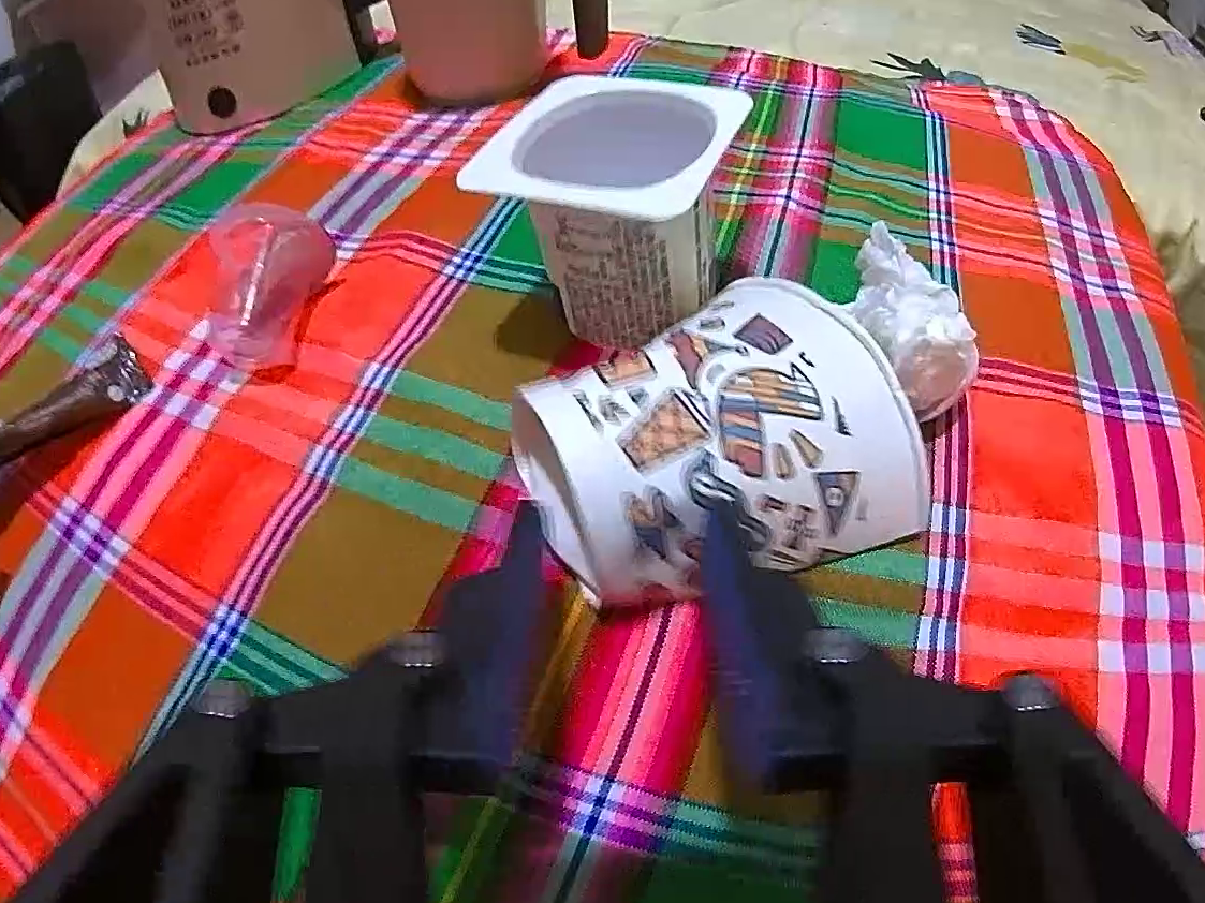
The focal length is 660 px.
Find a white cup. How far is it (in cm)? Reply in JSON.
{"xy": [611, 163], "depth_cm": 16.6}
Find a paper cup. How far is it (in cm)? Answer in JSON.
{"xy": [766, 400], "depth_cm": 13.1}
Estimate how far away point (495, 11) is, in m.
0.273
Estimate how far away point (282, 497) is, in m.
0.157
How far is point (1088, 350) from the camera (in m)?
0.178
